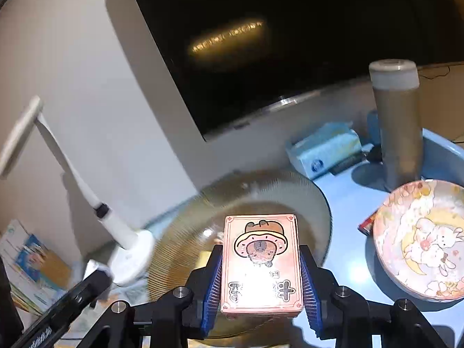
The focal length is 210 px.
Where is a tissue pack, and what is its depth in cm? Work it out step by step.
Position in the image: (326, 152)
Endpoints: (314, 131), (334, 166)
Size in pixels = sqrt((334 - 314)^2 + (166 - 131)^2) = 40 px
Real size ≈ 7.5 cm
Depth = focal length * real size / size in pixels = 210 * 7.5 / 40 = 39.4 cm
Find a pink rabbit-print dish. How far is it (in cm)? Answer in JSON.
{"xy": [436, 242], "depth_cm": 19.6}
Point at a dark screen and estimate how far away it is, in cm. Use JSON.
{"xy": [308, 20], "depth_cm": 23.7}
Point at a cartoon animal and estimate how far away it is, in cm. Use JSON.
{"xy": [261, 256], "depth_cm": 10.3}
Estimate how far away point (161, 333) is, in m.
0.051
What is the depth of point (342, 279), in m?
0.232
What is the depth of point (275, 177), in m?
0.343
